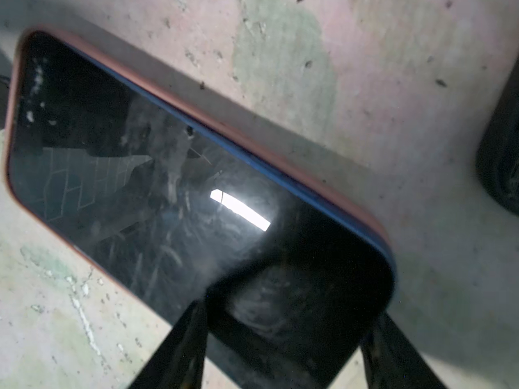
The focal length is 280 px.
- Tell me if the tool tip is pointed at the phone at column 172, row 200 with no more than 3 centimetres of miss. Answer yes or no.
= no
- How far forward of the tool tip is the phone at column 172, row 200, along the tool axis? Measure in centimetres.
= 1.3
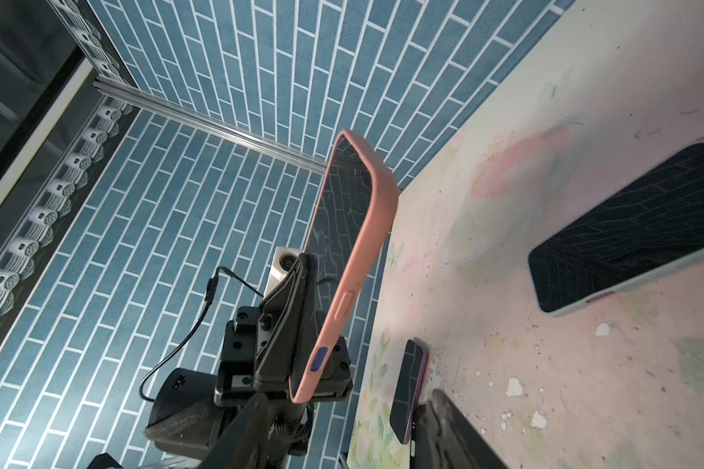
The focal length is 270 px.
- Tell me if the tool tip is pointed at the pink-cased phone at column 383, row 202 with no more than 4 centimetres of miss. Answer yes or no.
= no
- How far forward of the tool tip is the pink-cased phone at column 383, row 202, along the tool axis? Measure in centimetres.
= 3.2
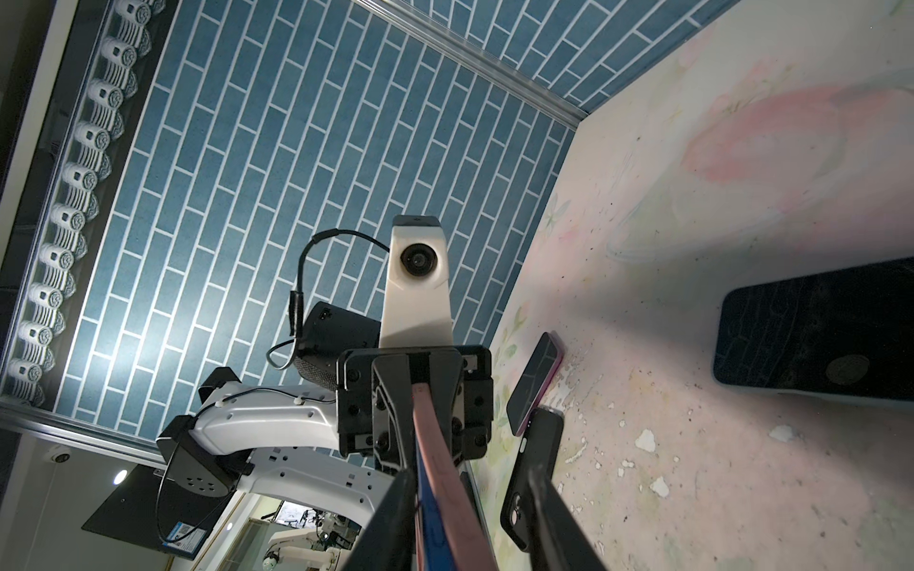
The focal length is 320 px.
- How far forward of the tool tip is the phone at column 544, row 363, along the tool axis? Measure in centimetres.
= 32.1
